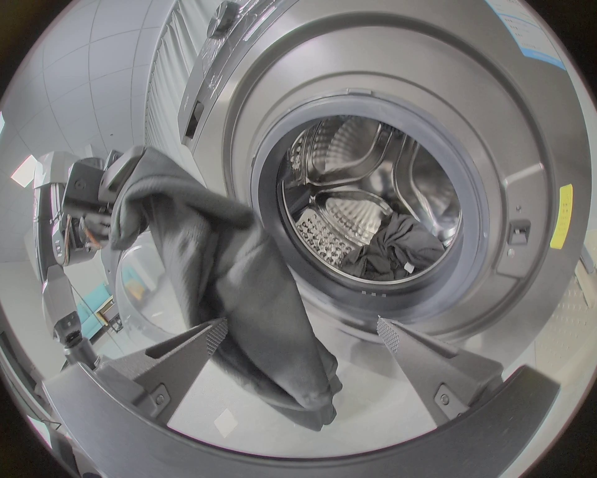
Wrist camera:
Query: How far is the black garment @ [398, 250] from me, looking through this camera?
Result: about 348 mm
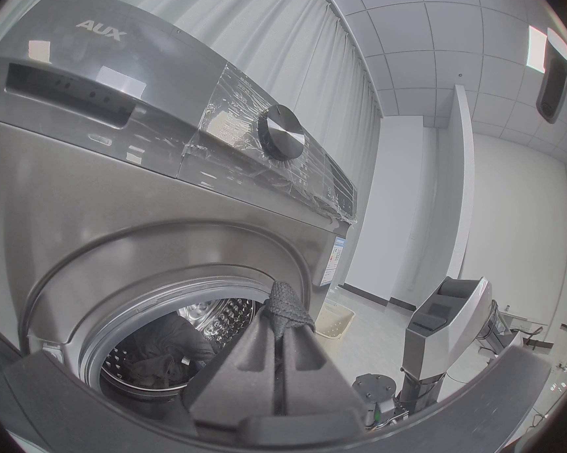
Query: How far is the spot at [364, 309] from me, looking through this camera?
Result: about 1784 mm
